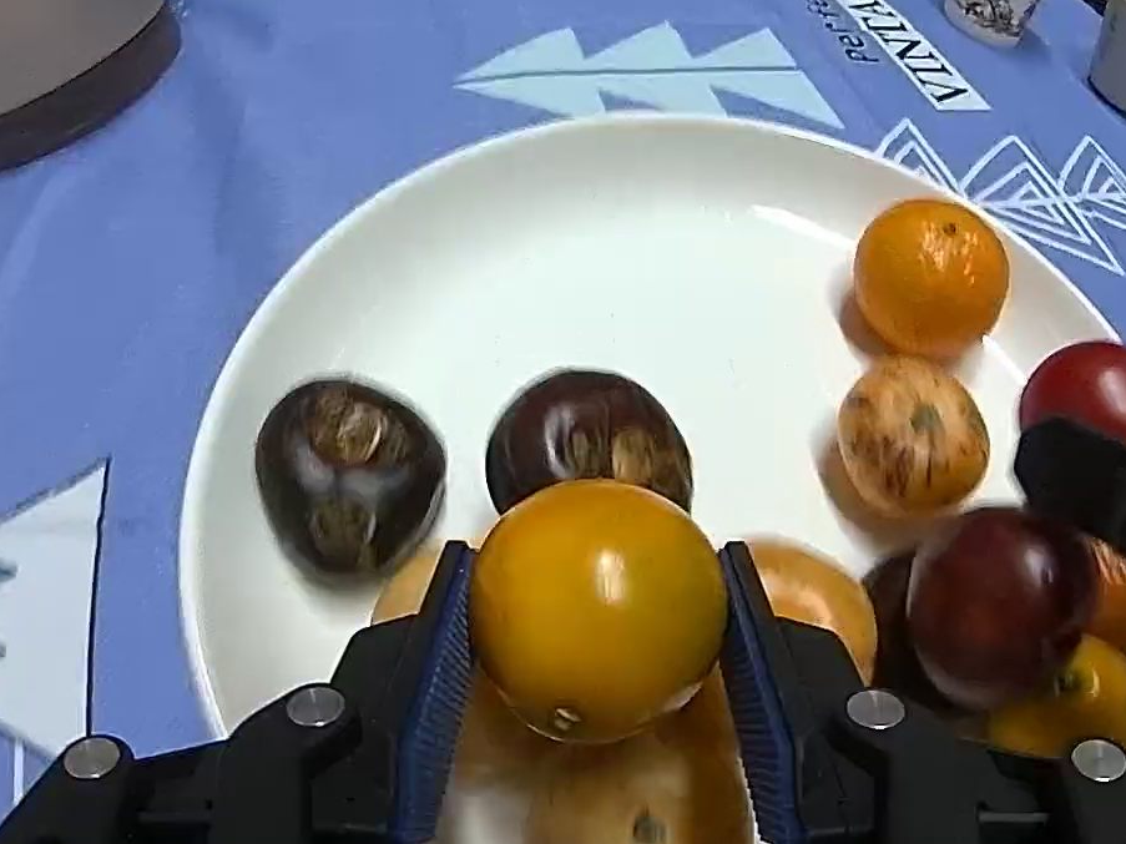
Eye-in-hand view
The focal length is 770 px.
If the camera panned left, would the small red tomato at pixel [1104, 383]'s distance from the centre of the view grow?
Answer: yes
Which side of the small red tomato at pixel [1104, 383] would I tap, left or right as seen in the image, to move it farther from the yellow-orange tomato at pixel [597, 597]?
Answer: left
